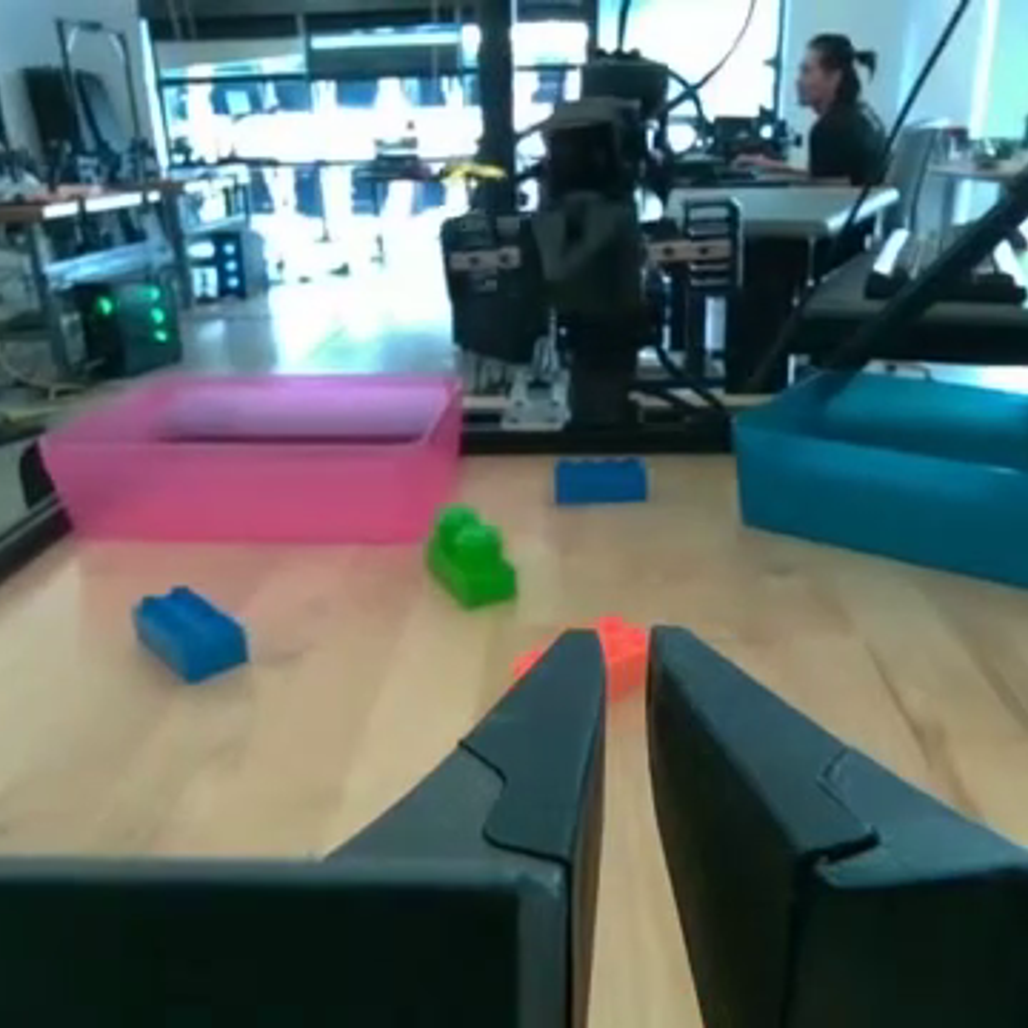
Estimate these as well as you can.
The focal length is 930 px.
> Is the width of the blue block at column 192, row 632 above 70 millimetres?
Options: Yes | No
No
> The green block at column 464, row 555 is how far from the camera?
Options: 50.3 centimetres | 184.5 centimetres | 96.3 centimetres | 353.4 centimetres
50.3 centimetres
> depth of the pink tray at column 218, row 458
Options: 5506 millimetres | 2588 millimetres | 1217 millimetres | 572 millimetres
572 millimetres
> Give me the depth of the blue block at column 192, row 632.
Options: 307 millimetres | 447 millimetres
447 millimetres
